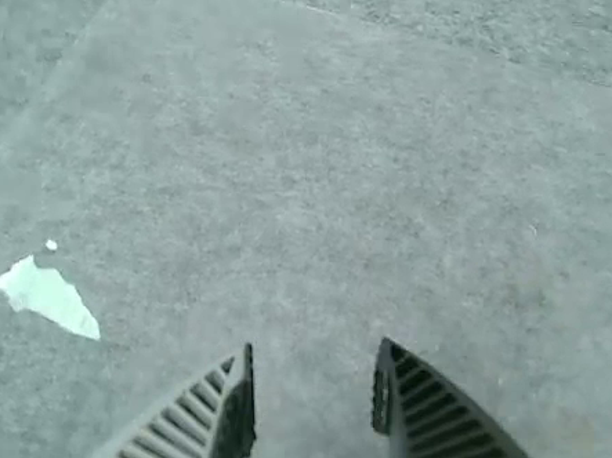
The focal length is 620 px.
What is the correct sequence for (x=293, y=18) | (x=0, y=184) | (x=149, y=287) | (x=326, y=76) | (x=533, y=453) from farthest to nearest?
(x=293, y=18), (x=326, y=76), (x=0, y=184), (x=149, y=287), (x=533, y=453)

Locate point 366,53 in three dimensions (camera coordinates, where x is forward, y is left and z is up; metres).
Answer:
(0.344, -0.033, 0.095)

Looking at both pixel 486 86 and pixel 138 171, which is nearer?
pixel 138 171

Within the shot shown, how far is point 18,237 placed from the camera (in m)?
0.244

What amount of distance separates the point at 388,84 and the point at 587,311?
0.150 meters

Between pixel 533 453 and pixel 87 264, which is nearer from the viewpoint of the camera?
pixel 533 453

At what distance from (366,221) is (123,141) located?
0.375 feet

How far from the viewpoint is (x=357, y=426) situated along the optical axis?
0.215m

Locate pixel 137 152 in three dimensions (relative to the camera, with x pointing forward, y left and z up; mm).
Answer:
(279, 75, 34)

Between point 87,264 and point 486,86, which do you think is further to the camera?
point 486,86

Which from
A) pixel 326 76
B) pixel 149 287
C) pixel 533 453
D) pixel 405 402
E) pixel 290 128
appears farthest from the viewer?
pixel 326 76

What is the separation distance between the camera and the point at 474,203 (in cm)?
28.6

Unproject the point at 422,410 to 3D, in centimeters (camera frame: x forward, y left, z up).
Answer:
(10.7, -2.0, -3.2)

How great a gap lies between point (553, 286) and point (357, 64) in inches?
6.09

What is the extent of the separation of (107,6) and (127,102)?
7.6 centimetres

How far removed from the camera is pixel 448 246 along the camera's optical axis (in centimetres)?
26.9

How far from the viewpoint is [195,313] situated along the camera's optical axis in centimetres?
23.4

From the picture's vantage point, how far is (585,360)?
9.56 inches

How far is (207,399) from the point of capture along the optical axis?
0.357 ft

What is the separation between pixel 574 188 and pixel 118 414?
228 millimetres

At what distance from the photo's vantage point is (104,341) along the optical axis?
223mm

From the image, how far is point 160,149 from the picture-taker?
11.10 inches

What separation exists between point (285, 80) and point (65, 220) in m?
0.131
